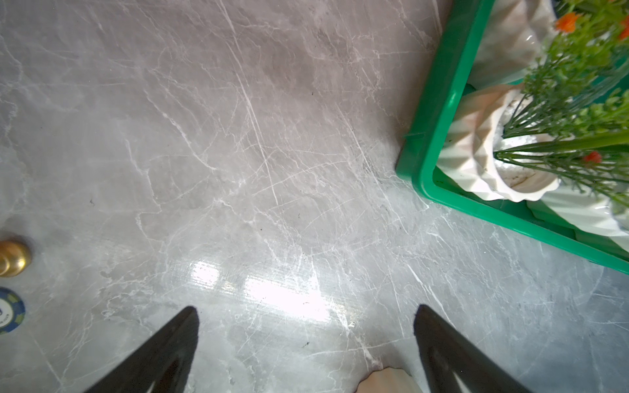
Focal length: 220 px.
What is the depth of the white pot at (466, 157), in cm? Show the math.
True size ≈ 8.4 cm
Edges: (466, 95), (508, 199)
Size in the image = sqrt((508 - 466)^2 + (199 - 95)^2) = 112 px
Distance from the camera = focal length * true size / size in the image = 220 * 8.4 / 112 = 16.5 cm
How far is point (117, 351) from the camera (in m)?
0.213
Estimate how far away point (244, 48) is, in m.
0.197
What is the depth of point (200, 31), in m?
0.190
